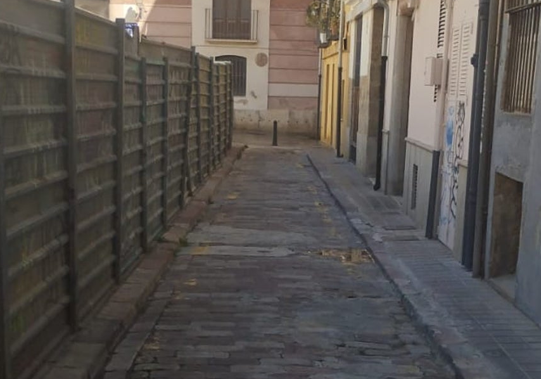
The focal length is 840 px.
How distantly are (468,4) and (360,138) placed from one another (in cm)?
968

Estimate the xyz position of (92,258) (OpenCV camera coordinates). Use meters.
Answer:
(-1.49, 0.57, 7.02)

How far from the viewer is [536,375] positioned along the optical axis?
5.64m

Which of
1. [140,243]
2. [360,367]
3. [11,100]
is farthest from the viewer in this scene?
[140,243]

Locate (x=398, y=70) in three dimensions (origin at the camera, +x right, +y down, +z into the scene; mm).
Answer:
(2238, -2081, 14769)

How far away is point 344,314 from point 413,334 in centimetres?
77

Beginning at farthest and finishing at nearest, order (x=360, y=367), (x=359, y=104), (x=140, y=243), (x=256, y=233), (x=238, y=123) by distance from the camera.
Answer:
(x=238, y=123) > (x=359, y=104) > (x=256, y=233) > (x=140, y=243) > (x=360, y=367)

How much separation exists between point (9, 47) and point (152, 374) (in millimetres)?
2460

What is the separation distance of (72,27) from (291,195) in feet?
33.9

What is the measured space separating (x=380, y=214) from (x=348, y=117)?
991cm

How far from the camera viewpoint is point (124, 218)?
827 centimetres

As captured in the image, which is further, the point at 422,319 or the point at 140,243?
the point at 140,243

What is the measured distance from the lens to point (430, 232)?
35.7ft

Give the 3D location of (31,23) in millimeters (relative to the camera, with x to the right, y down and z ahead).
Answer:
(-1488, -1030, 5301)

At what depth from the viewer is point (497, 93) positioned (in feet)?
27.7

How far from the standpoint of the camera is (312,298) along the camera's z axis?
26.6ft

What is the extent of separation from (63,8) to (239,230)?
628 cm

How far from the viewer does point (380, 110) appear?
16895 millimetres

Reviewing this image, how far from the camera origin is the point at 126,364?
606cm

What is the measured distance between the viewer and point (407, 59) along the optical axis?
1482 cm

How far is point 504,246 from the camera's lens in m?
8.24

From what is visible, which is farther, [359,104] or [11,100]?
[359,104]

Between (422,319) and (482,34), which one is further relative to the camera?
(482,34)
